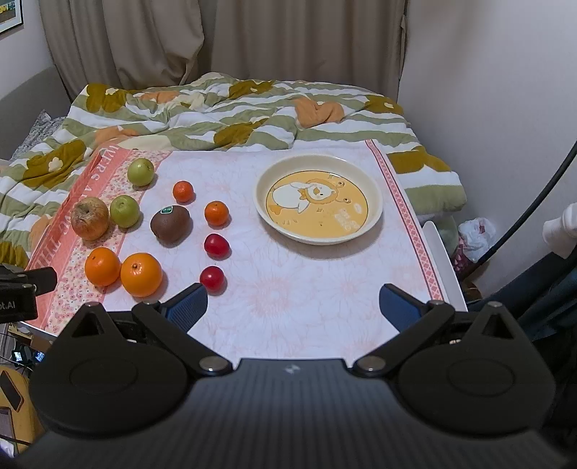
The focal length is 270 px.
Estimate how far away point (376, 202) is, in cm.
41.1
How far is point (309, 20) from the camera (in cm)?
117.7
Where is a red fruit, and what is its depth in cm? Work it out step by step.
Pixel: (217, 246)
Endpoints: (207, 236), (225, 255)
Size in the image = √((225 - 207)² + (255 - 236)²) = 26 px
Real size ≈ 3.6 cm
Depth = focal length · real size / size in the image = 270 · 3.6 / 26 = 37.4 cm
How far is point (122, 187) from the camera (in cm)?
46.6
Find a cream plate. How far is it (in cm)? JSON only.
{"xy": [317, 199], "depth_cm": 44.3}
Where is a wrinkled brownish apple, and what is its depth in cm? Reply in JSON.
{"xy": [89, 217], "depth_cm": 34.2}
